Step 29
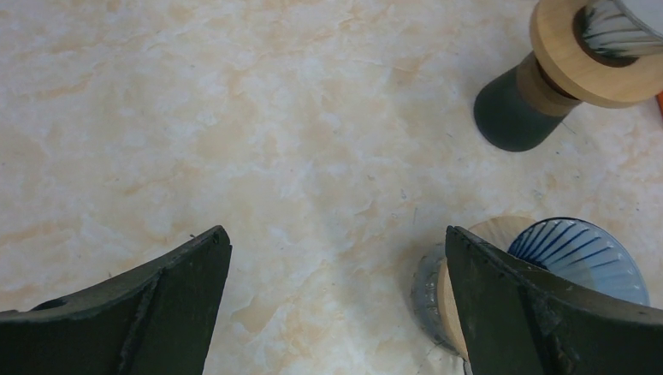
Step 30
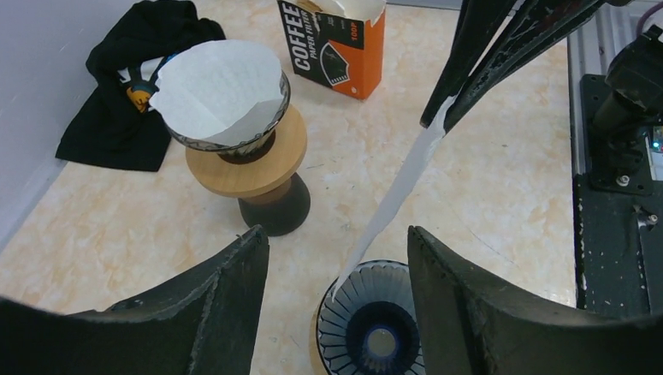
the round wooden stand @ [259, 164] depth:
0.35 metres.
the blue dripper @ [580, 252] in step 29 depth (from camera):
0.24 metres.
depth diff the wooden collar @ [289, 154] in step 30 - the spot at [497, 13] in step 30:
0.24 metres.
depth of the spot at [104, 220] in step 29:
0.35 metres.
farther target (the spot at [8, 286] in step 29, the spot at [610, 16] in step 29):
The spot at [8, 286] in step 29.
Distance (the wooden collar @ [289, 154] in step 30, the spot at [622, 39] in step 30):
0.60 metres.
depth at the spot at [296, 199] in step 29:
0.37 metres.
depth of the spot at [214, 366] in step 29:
0.32 metres.
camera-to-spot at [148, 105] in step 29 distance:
0.39 metres.
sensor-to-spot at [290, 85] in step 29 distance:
0.41 metres.
